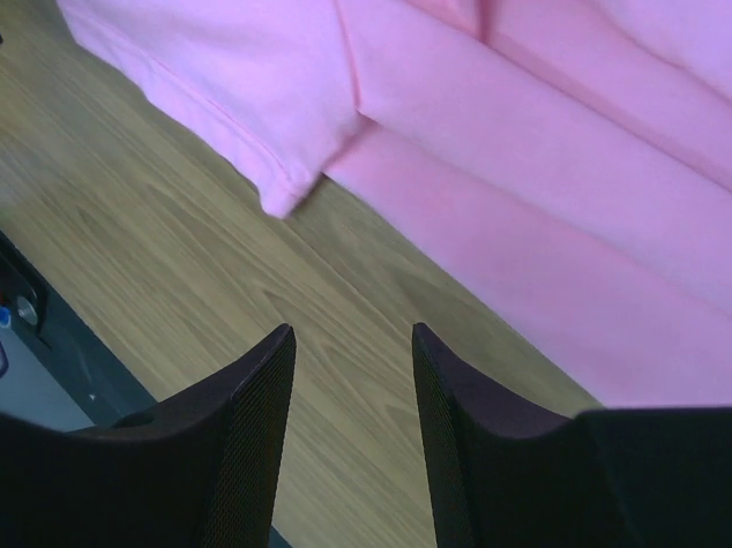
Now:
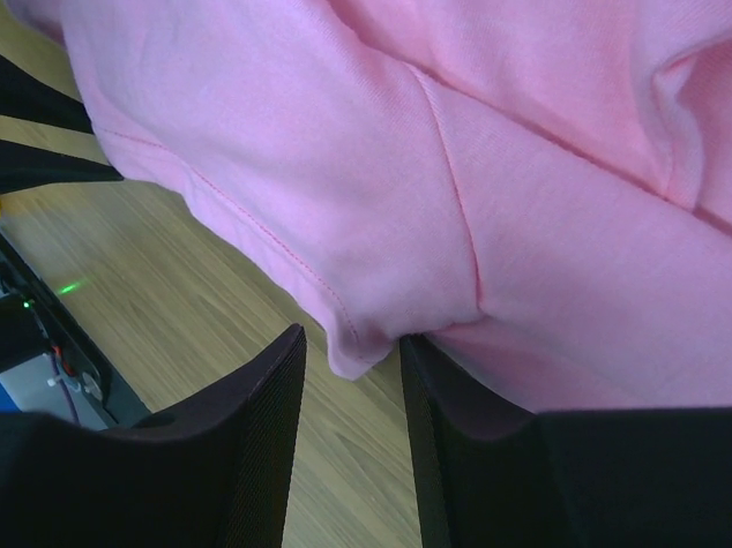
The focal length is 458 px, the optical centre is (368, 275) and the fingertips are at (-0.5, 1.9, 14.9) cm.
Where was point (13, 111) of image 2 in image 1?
out of view
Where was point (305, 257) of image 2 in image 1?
[243, 119]
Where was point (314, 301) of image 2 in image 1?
[250, 160]
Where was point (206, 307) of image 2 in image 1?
[153, 194]
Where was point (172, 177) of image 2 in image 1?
[132, 65]
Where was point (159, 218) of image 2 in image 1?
[115, 114]
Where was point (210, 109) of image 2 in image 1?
out of view
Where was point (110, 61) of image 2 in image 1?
out of view
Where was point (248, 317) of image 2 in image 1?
[193, 196]
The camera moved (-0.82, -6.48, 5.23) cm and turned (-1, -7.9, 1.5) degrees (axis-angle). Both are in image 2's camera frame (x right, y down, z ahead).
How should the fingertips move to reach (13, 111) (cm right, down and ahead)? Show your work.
Same point in image 1: out of view, so can't triangulate
Estimated depth ≈ 18.0 cm
Right of the camera ≈ -14.2 cm
Down from the camera ≈ -6.6 cm
Offset = (right, down, depth) − fingertips = (-14.2, -6.6, 18.0) − (-0.5, 1.9, 14.9) = (-13.7, -8.5, 3.1) cm
Would the fingertips close on that exact spot? no
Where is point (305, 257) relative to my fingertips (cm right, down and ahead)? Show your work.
Same point in image 1: (243, 119)
Lens distortion: small
Without the rotation = (243, 119) rotated by (1, 7.9, -1.5) degrees = (304, 117)
Shift in y = 117 − 257 = -140 px
Pixels from centre = 117 − 275 = -158 px
Depth = (focal length × move down − pixels from centre × move ahead) ÷ shift = (458 × (-6.48) − (-158) × 5.23) ÷ (-140) = (-2967.84 − (-826.34)) ÷ (-140) = -2141.5 ÷ (-140) = 15.3 cm
Right of the camera = (x − centre x) × depth ÷ focal length = (305 − 368) × 15.3 ÷ 458 = -2.1 cm
Down from the camera = (y − centre y) × depth ÷ focal length = (257 − 275) × 15.3 ÷ 458 = -0.6 cm
Offset = (right, down, depth) − fingertips = (-2.1, -0.6, 15.3) − (-0.5, 1.9, 14.9) = (-1.6, -2.5, 0.4) cm
Would the fingertips close on that exact spot? no
